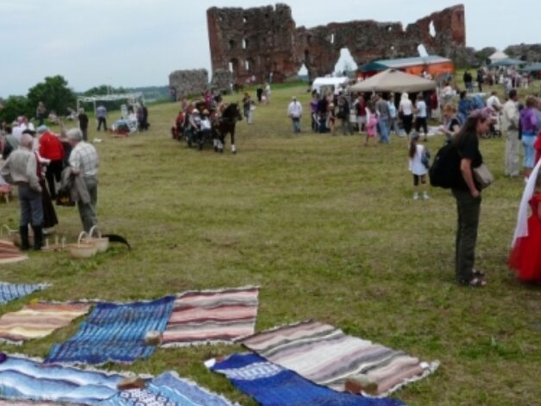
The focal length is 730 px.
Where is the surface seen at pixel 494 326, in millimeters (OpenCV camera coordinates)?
(2016, 1104, 6568)

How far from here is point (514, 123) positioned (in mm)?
14303

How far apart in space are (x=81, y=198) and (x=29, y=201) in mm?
967

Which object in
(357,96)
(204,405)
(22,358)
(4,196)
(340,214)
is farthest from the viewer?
(357,96)

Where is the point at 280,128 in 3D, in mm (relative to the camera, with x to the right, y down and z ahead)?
(392, -2815, 27461)

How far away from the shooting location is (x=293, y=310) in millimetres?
7388

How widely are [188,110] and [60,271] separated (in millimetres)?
15495

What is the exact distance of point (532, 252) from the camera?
7.56 m

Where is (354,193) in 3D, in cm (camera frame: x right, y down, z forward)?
(164, -18, 1427)

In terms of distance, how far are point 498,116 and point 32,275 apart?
1491 cm

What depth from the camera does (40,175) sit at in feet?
39.9

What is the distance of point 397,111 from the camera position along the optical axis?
74.2ft

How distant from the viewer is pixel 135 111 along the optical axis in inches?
1230

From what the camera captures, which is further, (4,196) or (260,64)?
(260,64)

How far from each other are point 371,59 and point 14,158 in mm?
41765

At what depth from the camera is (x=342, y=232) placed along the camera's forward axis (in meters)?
10.9

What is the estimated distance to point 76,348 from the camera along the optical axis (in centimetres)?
657

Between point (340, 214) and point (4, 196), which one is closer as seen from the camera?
point (340, 214)

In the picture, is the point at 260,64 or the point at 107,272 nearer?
the point at 107,272

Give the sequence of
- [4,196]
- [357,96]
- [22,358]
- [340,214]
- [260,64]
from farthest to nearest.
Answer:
[260,64], [357,96], [4,196], [340,214], [22,358]

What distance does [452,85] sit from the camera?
33.4 meters

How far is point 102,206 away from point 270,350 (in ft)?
29.9

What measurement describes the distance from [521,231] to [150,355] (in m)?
4.00
